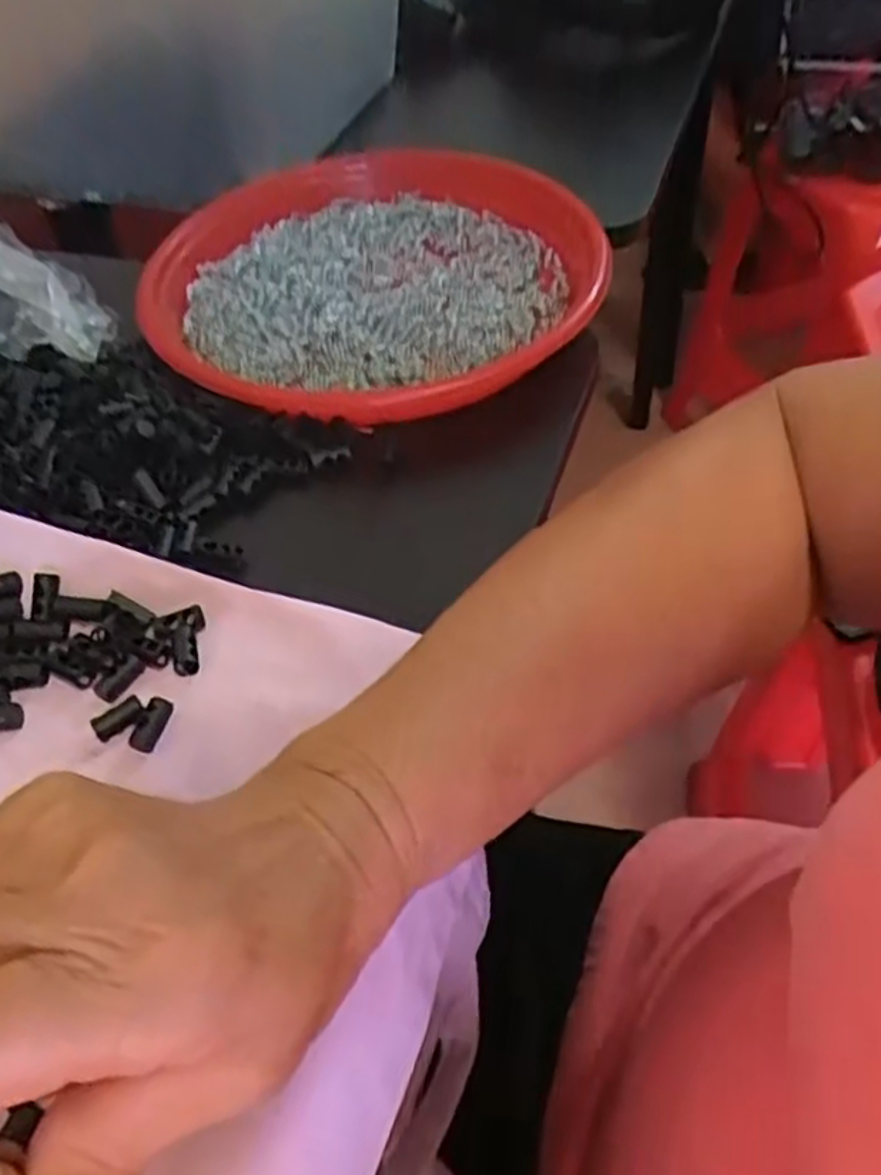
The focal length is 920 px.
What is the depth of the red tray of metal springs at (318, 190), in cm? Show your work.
Edges: (137, 286), (608, 286)
True size ~ 24.7 cm
Size in pixels = 608 - 137 = 471 px
Distance from the camera = focal length * true size / size in pixels = 920 * 24.7 / 471 = 48.2 cm
